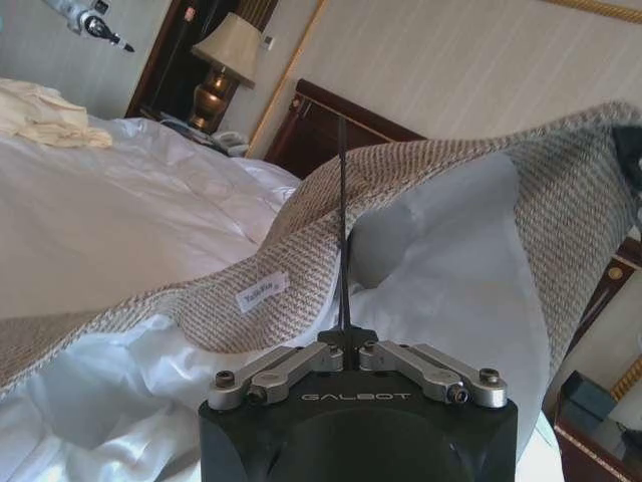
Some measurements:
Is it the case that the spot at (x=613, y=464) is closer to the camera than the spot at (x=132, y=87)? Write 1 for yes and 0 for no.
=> 1
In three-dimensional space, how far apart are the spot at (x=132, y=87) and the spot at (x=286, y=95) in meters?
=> approx. 1.74 metres
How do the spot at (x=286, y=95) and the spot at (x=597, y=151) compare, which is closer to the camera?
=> the spot at (x=597, y=151)
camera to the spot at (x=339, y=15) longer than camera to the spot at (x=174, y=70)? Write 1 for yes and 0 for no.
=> 0
